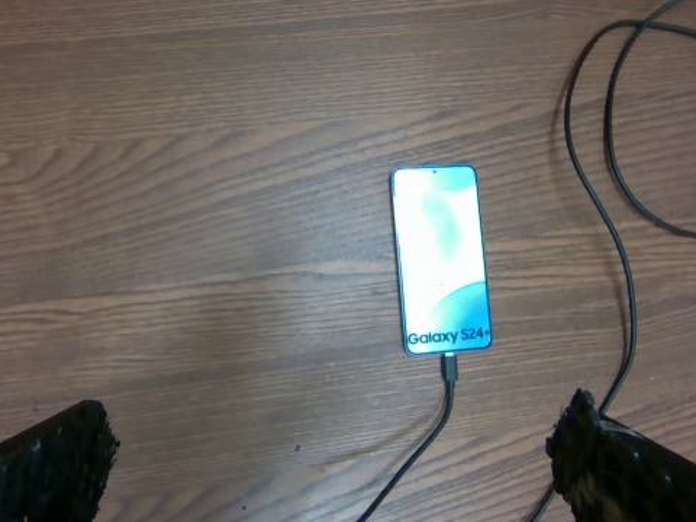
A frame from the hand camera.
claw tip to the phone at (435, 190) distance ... 0.33 m
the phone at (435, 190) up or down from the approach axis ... down
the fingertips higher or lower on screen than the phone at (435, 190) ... lower
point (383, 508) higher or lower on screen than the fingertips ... lower
